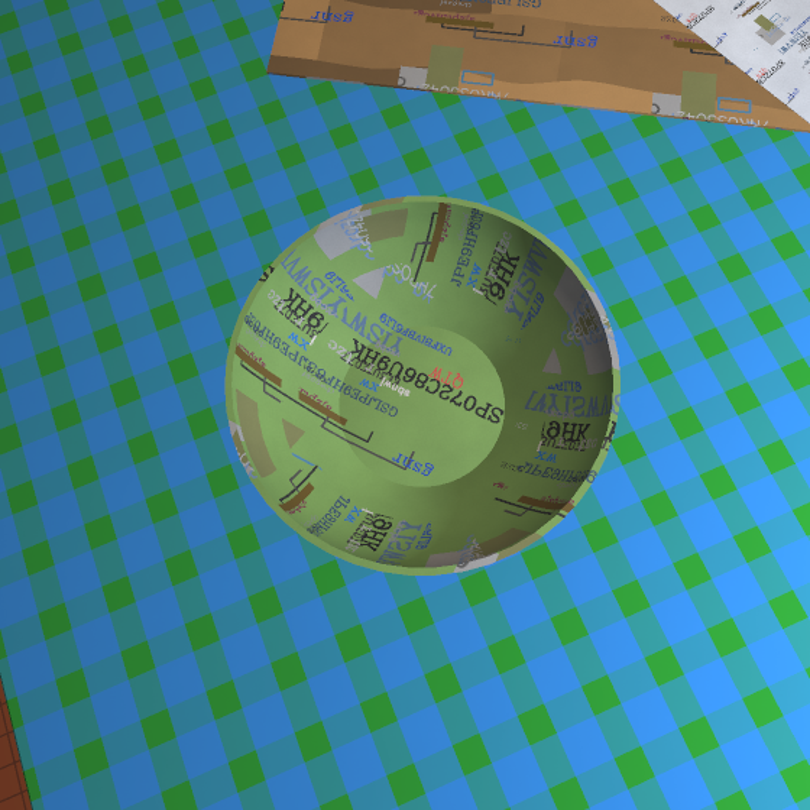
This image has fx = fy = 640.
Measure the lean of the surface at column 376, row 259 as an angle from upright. 35 degrees
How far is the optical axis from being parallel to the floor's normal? 14 degrees
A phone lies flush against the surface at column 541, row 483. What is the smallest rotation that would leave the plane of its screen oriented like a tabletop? 55 degrees
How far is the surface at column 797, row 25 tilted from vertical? 90 degrees
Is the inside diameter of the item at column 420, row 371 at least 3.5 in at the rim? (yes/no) yes
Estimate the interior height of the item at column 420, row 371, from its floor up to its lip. 2.3 in
